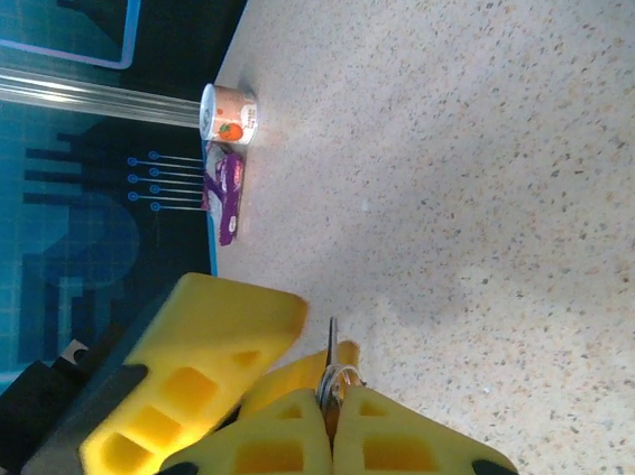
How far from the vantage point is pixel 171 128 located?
90.2 cm

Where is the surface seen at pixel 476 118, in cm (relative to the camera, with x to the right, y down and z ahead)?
(9.5, -7.2, 26.3)

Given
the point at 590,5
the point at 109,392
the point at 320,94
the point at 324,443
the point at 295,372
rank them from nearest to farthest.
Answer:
the point at 324,443 → the point at 109,392 → the point at 295,372 → the point at 590,5 → the point at 320,94

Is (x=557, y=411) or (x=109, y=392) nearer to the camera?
(x=109, y=392)

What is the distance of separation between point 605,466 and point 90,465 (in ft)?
0.680

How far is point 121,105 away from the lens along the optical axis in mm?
852

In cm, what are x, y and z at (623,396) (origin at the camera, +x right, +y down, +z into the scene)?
(13.2, 6.9, 18.3)

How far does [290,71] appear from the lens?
0.514 metres

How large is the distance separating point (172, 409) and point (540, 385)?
0.192 metres

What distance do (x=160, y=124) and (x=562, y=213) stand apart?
2.748 feet

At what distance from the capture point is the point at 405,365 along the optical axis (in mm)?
312

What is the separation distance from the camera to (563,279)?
210mm

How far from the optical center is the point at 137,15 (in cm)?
70.7

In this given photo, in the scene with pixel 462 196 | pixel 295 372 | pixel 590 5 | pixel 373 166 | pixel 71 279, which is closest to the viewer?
pixel 295 372

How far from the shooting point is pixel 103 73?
81.2 centimetres

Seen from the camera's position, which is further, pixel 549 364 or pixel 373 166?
pixel 373 166

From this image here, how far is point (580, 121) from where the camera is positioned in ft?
0.676

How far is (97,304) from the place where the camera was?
0.729 metres

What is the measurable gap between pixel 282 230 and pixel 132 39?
1.574 feet

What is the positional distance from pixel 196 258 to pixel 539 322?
2.292 feet

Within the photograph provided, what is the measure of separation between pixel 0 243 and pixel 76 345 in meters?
0.683

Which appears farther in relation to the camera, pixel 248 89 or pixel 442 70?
pixel 248 89

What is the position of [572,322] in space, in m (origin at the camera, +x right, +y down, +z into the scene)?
(0.122, 0.040, 0.205)
